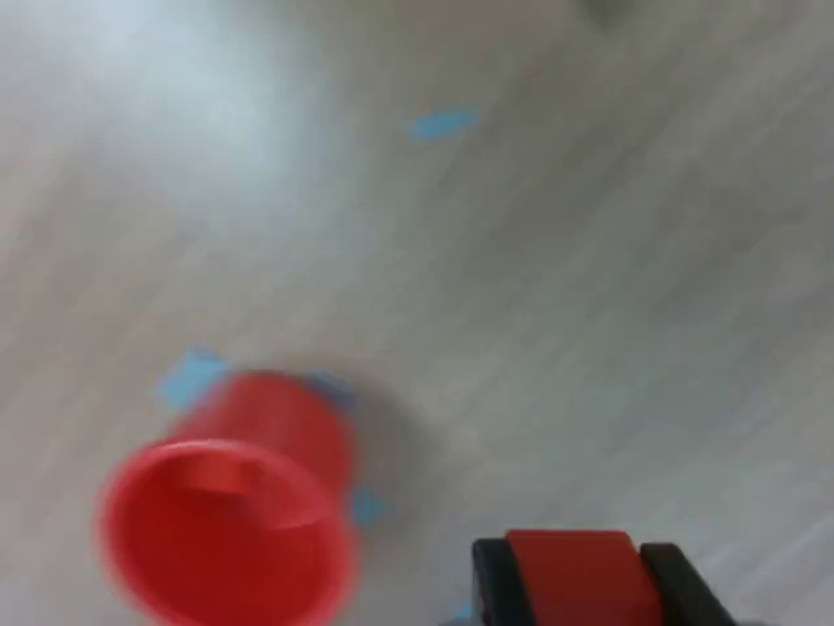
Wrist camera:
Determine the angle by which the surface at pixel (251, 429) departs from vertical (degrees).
about 8°
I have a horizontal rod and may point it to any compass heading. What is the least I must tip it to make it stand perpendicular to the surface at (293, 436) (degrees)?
about 9°
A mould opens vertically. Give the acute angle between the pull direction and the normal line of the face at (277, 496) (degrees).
about 9°
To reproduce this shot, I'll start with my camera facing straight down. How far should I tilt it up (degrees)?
about 22°
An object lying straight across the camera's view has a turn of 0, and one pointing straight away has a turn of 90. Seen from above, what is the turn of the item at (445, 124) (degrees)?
about 12°
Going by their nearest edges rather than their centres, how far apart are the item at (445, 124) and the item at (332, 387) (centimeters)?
about 11 cm
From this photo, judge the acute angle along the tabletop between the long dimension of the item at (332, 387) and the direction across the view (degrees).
about 40°
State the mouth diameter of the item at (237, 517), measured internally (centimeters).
about 8 cm
